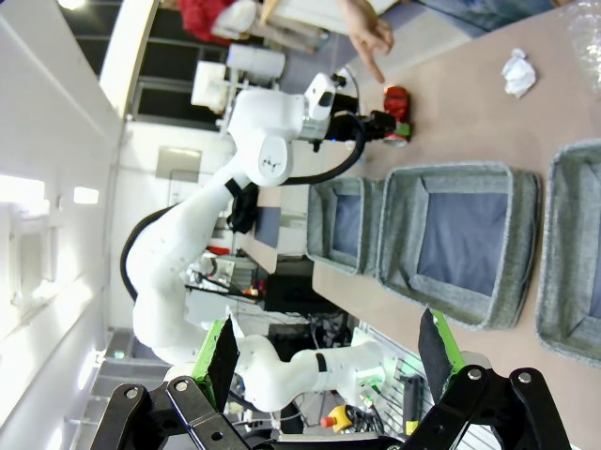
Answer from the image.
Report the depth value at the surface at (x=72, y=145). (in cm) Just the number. 298.8
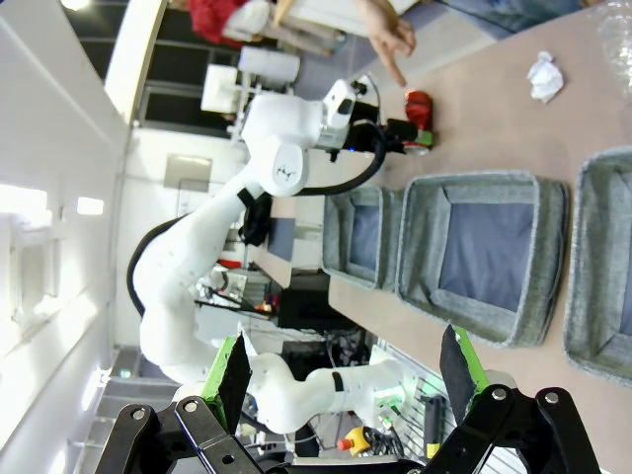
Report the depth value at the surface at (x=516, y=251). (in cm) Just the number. 46.7
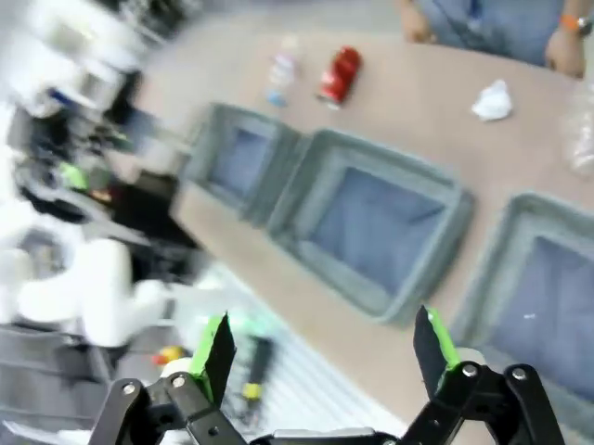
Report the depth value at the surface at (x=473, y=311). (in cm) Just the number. 36.7
